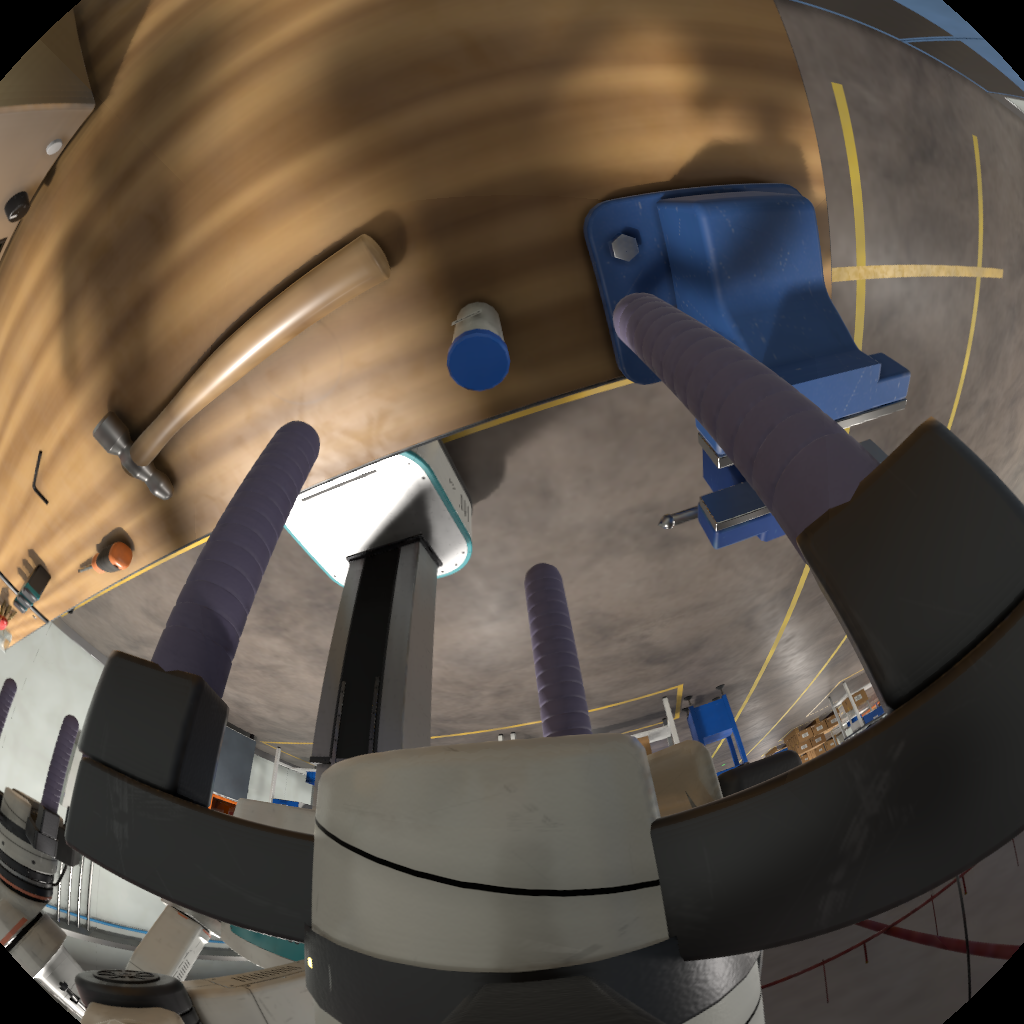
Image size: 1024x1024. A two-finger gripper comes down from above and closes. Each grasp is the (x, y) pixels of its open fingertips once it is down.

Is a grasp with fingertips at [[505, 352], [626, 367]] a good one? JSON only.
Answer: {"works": false, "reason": "finger_hits_object"}

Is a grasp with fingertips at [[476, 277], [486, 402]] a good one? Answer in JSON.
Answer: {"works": true}

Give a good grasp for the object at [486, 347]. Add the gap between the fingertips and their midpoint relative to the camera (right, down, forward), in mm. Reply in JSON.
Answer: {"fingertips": [[429, 344], [523, 343]], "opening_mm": 50, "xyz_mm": [-19, -90, 201]}

